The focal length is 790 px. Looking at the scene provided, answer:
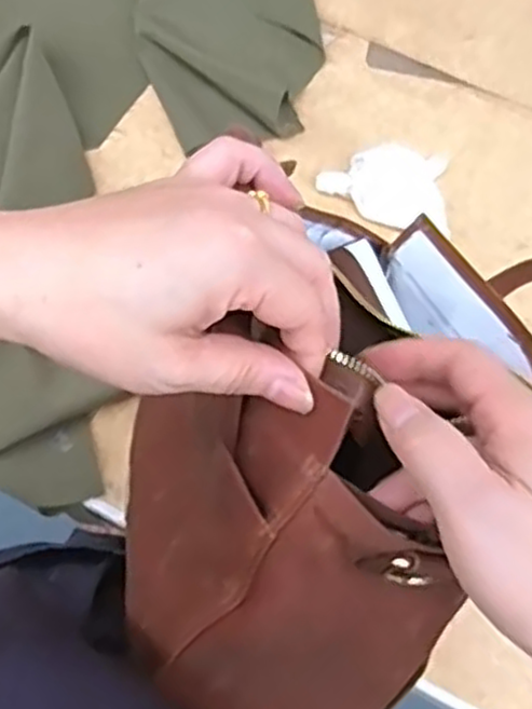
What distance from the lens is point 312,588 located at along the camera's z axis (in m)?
0.318

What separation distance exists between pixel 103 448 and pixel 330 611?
11.46 inches

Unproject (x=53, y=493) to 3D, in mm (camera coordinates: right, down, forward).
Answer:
(-154, 100, 574)

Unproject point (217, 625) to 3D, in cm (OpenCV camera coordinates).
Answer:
(-2.0, 11.0, 33.3)

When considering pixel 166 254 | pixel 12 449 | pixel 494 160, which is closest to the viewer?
pixel 166 254

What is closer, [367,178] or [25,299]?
[25,299]

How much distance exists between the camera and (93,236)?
0.249m

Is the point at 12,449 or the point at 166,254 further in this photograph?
the point at 12,449

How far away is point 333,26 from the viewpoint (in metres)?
0.674

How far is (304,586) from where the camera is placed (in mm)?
317

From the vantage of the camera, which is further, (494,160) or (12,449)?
(494,160)

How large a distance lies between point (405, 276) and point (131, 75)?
30.2cm

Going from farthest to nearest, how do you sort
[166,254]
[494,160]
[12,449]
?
[494,160], [12,449], [166,254]

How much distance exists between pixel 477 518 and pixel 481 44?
55.4 centimetres

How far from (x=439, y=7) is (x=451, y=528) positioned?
22.81 inches

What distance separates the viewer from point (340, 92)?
26.05 inches

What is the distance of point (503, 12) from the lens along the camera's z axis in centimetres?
68.3

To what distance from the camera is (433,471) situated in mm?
248

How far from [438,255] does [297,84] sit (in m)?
0.249

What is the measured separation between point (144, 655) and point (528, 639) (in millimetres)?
185

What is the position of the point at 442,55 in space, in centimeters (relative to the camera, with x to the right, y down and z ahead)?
(15.3, -25.9, 67.5)

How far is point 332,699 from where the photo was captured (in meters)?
0.380

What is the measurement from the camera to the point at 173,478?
0.412 meters
